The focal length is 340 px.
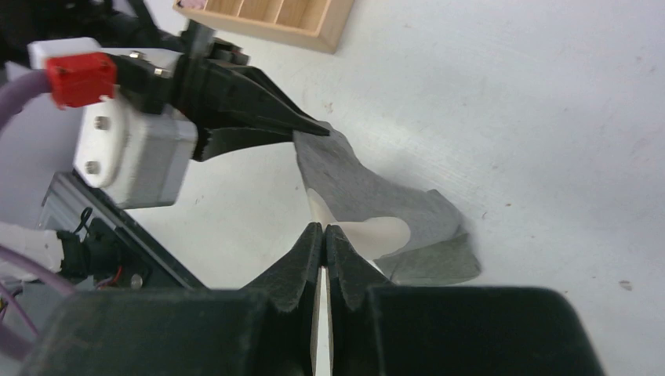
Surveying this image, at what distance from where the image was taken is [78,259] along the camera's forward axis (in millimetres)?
577

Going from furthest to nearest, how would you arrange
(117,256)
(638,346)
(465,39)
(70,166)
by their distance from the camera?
(70,166) → (117,256) → (465,39) → (638,346)

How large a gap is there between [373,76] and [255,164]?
0.227 metres

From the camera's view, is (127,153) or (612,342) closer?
(127,153)

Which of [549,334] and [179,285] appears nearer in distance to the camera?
[549,334]

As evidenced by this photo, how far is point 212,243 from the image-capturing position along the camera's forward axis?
1.858 ft

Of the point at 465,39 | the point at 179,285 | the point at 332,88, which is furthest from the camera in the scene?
the point at 179,285

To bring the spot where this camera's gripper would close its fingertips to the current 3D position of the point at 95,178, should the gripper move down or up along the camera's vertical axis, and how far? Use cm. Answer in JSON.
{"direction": "up", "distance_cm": 2.2}

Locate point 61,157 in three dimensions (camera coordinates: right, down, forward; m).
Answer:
(-0.615, -0.068, 0.770)

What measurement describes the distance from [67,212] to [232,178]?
1.518 feet

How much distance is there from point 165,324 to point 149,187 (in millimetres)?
126

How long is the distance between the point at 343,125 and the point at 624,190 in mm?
330

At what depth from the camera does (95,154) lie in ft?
0.453

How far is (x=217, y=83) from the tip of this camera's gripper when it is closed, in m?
0.099

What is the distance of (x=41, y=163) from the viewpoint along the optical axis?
0.742m

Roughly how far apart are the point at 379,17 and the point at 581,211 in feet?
1.159

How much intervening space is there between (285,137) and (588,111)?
0.338 metres

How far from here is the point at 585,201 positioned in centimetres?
35.9

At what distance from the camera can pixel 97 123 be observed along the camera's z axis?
13.8cm

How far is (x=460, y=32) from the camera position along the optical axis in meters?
0.432

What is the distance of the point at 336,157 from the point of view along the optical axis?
0.896 feet

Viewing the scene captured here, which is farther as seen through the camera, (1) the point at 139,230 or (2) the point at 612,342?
(1) the point at 139,230

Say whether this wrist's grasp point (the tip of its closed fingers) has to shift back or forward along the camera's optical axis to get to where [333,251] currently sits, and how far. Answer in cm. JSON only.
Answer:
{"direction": "back", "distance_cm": 4.4}

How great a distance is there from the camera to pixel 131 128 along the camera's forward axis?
0.128 meters

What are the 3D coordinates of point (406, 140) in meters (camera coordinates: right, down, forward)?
(0.101, -0.062, 0.447)

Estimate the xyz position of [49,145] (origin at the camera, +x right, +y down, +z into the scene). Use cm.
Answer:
(-61.6, -9.3, 73.7)

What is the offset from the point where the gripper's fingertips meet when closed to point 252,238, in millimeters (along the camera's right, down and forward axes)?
(-118, 61, 384)
